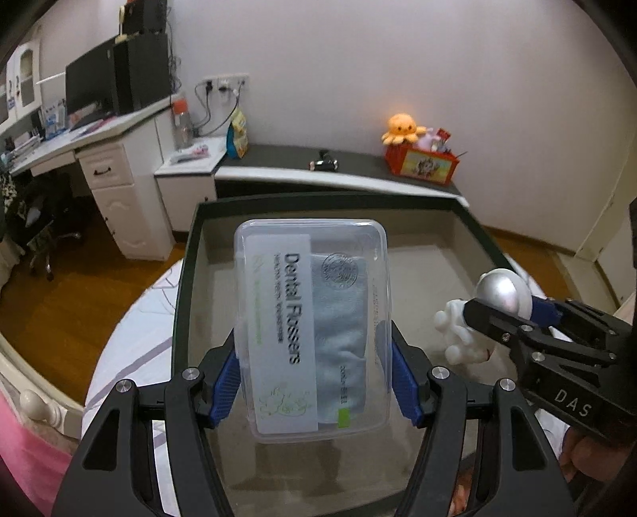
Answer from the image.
How far into the scene is point (x=166, y=300), counting from the camera? [mm] Roughly is fine. -> Around 188 millimeters.
How far into the scene is point (x=401, y=437), counting from the camera? [mm] Roughly is fine. -> Around 129 millimeters.
Please compare point (x=430, y=323) and point (x=226, y=112) and say which is nearer to the camera. -> Point (x=430, y=323).
